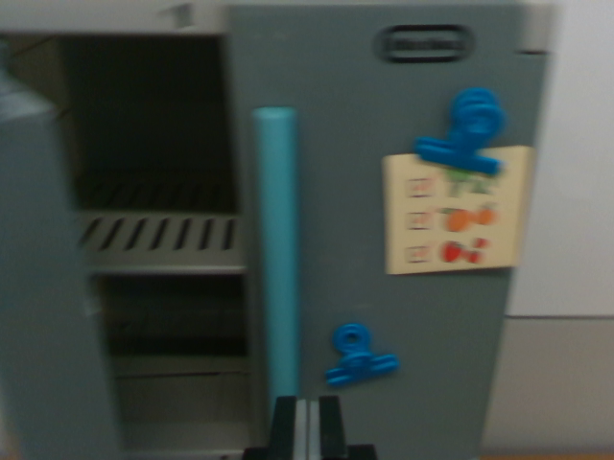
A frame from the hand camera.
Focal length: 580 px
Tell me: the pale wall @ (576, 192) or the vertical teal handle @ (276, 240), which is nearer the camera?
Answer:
The vertical teal handle
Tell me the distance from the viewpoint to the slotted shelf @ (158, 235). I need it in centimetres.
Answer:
About 42.2 cm
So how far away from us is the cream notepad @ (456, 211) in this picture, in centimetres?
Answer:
About 35.0 cm
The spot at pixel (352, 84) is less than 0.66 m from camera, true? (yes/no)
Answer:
Yes
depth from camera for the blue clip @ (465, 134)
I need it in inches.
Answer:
About 12.5 in
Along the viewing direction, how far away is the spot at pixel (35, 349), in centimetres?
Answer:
About 25.4 cm
